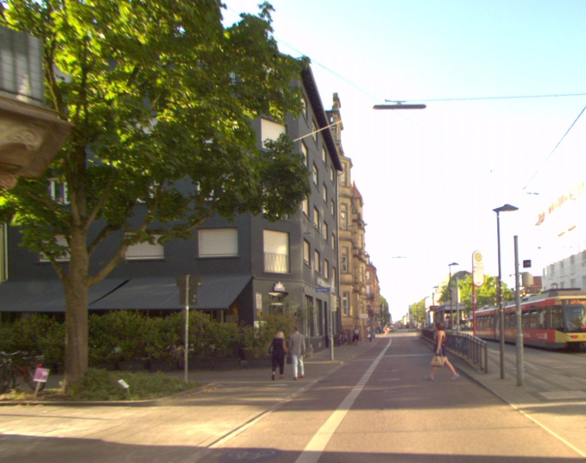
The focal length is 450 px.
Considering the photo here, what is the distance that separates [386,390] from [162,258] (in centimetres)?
1554

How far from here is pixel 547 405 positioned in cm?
733

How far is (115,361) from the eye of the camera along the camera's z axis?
63.6ft

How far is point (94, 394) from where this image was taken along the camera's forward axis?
10763 mm

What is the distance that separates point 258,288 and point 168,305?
14.2 feet

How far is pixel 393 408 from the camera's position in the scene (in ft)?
27.0

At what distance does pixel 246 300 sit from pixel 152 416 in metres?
13.4

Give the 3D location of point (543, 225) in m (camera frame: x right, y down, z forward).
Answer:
(34.24, -1.39, 57.44)

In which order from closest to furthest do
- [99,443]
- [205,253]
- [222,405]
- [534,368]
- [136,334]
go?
1. [99,443]
2. [222,405]
3. [534,368]
4. [136,334]
5. [205,253]

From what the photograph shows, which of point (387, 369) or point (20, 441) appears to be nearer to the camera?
point (20, 441)

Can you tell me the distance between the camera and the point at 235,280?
22.3 m

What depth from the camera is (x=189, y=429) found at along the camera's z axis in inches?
302

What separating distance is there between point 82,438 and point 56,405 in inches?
132

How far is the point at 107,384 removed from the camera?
36.8ft

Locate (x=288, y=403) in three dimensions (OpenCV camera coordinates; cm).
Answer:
(-11, 397, 1019)

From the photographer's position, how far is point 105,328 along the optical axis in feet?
63.1

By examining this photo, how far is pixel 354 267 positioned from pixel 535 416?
35892 mm

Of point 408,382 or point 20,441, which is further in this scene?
point 408,382

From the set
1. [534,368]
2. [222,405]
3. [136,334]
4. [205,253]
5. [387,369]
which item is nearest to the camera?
[222,405]

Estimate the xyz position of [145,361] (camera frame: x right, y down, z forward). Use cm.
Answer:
(-600, 556, 2002)

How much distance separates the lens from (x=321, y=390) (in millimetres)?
12122

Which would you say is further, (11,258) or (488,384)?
(11,258)

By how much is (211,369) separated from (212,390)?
20.3 ft
